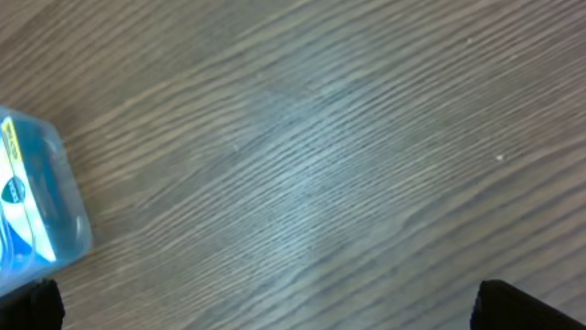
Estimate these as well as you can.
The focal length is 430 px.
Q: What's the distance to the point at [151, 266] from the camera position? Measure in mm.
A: 303 mm
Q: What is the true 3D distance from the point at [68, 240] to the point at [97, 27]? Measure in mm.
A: 166 mm
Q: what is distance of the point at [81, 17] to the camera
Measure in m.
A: 0.332 m
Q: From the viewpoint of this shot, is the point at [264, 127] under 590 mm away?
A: yes
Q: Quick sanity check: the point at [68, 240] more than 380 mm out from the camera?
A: no
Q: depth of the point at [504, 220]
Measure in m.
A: 0.271 m
